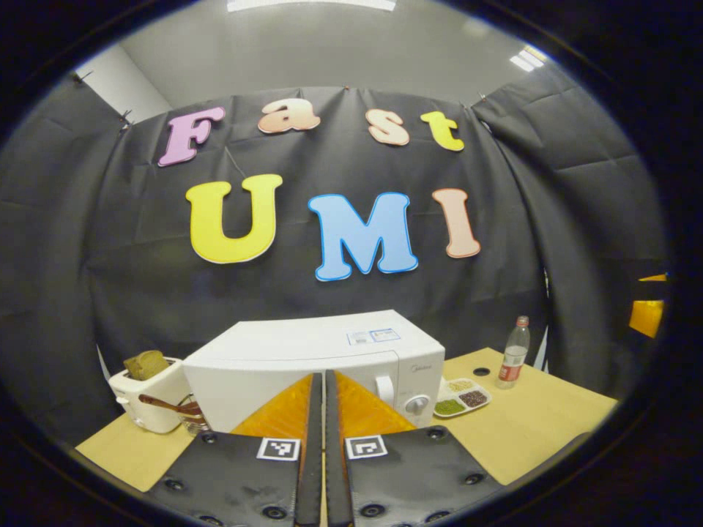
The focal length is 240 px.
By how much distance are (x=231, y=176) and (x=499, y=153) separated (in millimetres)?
1319

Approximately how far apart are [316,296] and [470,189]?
2.742 ft

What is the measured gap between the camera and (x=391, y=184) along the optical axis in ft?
2.73

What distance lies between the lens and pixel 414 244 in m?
0.81

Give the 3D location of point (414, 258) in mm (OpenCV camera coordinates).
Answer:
(224, -19, 804)

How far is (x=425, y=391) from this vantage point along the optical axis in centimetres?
32.6

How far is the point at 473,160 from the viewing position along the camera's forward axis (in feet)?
3.10

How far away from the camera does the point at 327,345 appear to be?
0.37m

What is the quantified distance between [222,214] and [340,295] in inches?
20.11

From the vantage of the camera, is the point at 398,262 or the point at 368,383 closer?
the point at 368,383

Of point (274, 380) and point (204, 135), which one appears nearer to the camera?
point (274, 380)

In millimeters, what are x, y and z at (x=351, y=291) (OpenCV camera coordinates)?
(2, 104, 755)

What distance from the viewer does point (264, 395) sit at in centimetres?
28.5

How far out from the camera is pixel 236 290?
0.67 metres

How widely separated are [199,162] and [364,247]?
0.74m

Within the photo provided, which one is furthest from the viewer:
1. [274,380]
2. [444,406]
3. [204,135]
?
[204,135]

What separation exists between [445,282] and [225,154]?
1006 millimetres

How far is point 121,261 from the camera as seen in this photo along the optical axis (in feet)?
1.78

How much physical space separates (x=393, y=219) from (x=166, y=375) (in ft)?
2.88

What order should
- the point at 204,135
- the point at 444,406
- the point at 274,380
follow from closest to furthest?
1. the point at 274,380
2. the point at 444,406
3. the point at 204,135

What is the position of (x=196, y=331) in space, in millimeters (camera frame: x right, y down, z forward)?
(-502, 256, 617)

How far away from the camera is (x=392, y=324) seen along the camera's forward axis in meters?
0.47

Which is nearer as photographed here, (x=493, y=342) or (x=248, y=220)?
(x=248, y=220)
